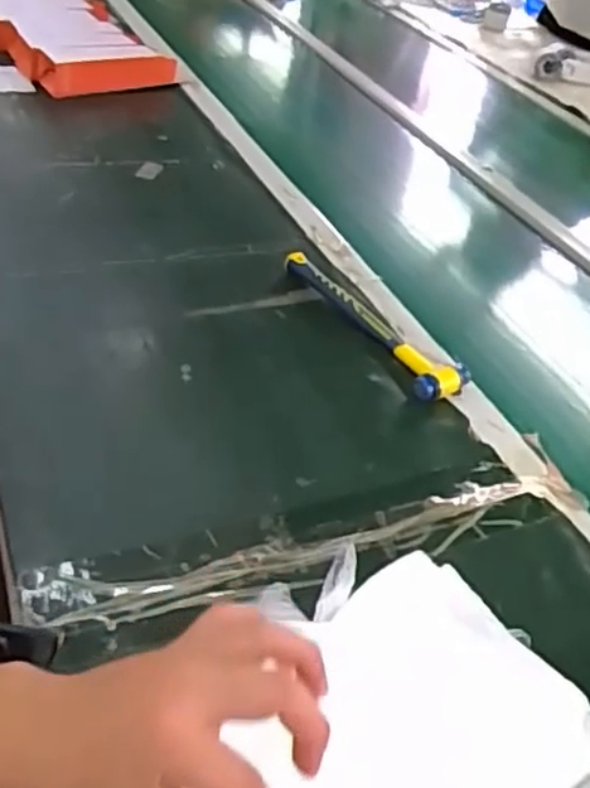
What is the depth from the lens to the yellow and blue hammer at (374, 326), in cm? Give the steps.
Edges: (285, 265), (461, 393)
Real size across the line of sight ≈ 22.0 cm
Size in pixels = √((461 − 285)² + (393 − 265)²) = 218 px
Focal length ≈ 800 px
Depth = focal length × real size ÷ size in pixels = 800 × 22.0 ÷ 218 = 80.7 cm
